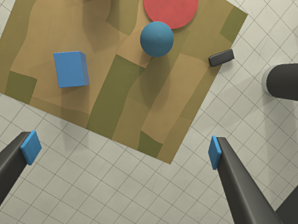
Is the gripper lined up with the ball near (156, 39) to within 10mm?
No.
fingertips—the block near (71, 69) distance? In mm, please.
232
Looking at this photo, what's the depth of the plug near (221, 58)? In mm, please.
395
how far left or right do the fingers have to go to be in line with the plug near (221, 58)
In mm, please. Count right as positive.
144
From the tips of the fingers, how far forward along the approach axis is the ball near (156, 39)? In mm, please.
236
